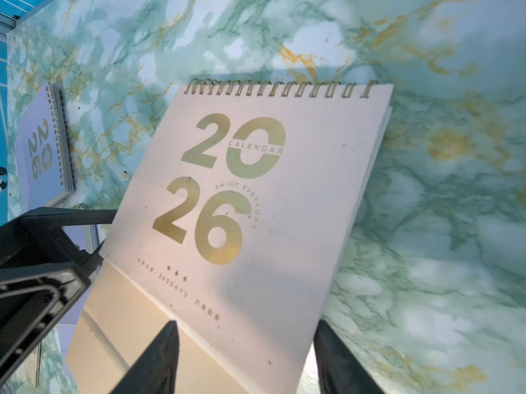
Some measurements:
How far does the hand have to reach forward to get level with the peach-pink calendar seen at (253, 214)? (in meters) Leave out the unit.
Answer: 0.038
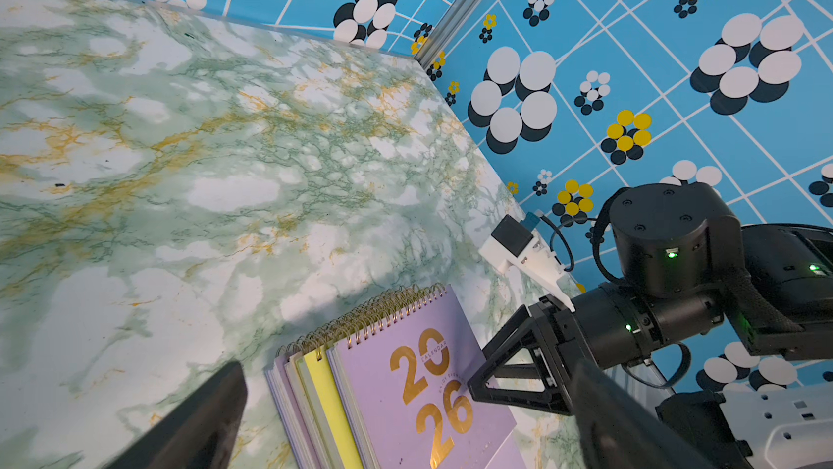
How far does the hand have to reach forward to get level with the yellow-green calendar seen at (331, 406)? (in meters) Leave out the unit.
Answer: 0.080
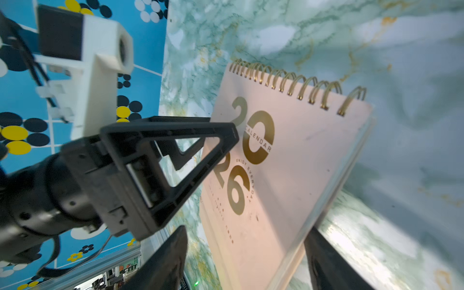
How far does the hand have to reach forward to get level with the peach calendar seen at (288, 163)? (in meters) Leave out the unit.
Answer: 0.026
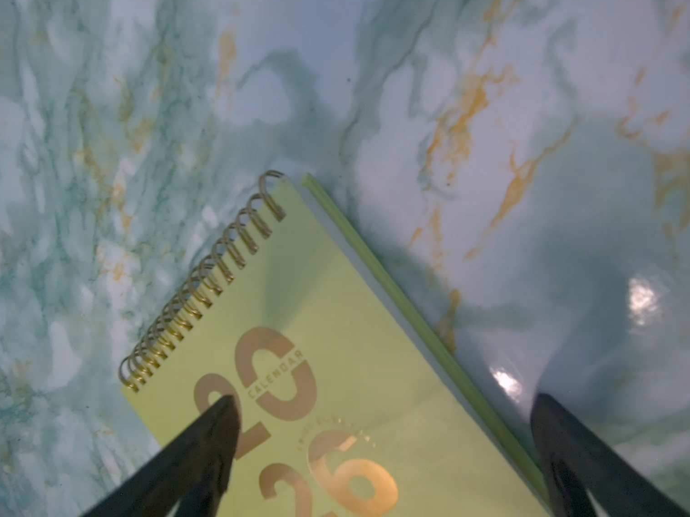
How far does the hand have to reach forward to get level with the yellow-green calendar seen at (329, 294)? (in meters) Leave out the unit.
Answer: 0.014
